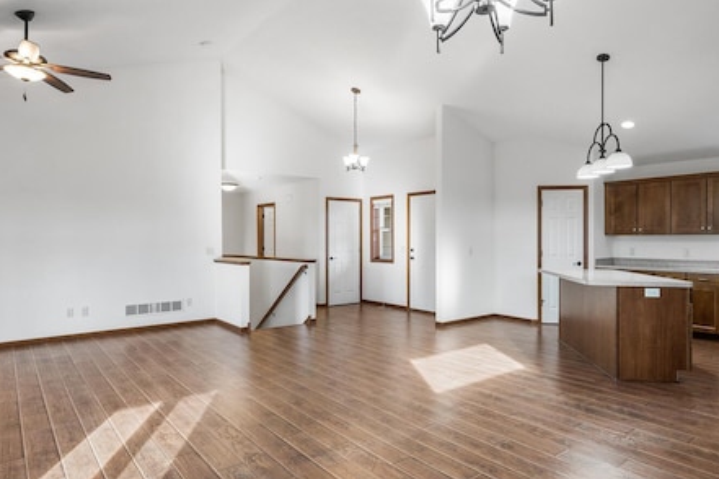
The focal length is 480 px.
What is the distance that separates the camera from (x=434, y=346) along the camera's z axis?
569cm

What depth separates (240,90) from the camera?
24.8 feet

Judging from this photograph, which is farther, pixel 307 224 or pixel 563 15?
pixel 307 224

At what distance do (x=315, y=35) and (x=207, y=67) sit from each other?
219 centimetres

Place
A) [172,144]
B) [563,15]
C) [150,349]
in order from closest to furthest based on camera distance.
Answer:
[563,15] < [150,349] < [172,144]

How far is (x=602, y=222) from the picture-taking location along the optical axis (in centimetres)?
702

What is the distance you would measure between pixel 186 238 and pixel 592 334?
17.7 feet

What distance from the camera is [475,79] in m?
5.76

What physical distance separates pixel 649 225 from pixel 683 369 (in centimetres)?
291

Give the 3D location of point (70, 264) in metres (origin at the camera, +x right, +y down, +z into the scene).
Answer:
(-3.65, 0.32, 6.01)

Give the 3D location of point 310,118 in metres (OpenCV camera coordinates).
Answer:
(-0.86, -2.13, 8.35)

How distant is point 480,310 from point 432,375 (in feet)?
10.3

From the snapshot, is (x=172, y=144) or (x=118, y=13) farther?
(x=172, y=144)

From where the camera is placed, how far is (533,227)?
7.20 metres

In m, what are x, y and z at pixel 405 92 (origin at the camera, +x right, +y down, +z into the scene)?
(0.63, -2.03, 6.55)

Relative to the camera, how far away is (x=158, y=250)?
6.67m

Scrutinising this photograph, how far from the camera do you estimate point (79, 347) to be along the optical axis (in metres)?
5.59

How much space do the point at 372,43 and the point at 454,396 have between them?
3979 millimetres

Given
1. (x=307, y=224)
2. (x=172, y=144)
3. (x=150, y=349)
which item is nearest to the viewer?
(x=150, y=349)

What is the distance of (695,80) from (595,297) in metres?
2.38

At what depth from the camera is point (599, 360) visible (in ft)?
15.4

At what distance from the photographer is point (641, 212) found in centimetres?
664

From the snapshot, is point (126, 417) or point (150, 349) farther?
point (150, 349)
